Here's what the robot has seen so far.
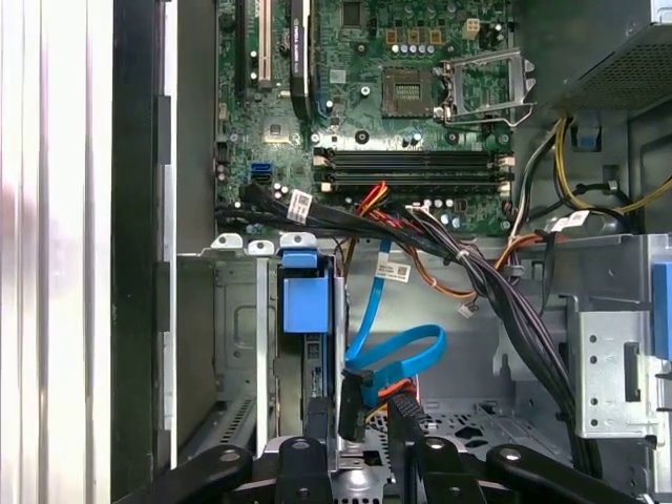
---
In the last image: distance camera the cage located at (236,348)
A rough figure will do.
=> 352 mm
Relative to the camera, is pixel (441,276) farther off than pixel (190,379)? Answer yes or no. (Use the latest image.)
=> Yes
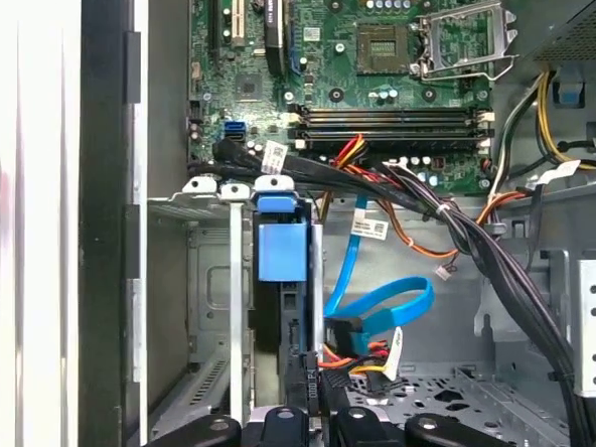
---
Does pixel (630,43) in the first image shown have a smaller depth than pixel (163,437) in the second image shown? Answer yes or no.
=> No
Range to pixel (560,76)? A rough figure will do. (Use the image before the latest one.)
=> 287 mm
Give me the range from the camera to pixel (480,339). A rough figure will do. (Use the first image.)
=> 359 mm
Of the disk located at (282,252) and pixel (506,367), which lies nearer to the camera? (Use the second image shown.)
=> The disk located at (282,252)
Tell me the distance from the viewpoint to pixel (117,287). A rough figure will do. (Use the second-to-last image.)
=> 183 mm
